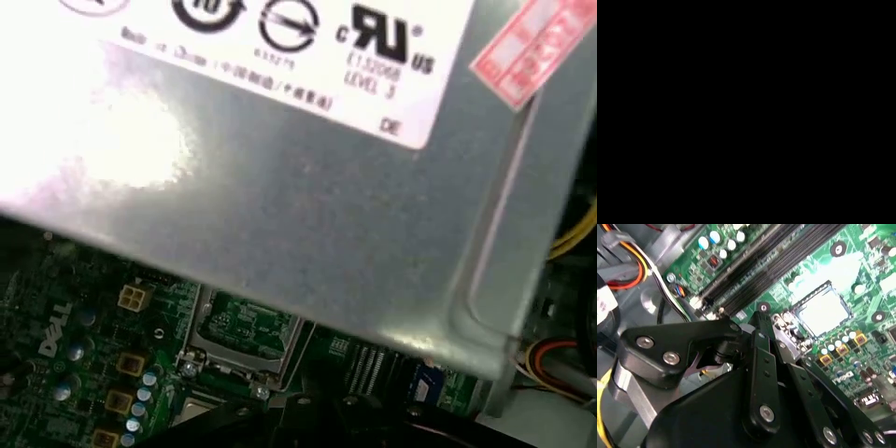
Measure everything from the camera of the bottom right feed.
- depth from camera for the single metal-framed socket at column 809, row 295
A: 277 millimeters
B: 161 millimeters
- B
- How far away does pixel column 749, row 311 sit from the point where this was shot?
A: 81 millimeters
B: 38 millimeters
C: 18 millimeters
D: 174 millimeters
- D
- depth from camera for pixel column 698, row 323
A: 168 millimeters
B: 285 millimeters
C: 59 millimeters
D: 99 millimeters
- D
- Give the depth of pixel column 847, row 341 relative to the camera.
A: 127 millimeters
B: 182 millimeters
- B
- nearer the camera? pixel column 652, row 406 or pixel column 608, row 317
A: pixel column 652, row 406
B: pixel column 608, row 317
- A
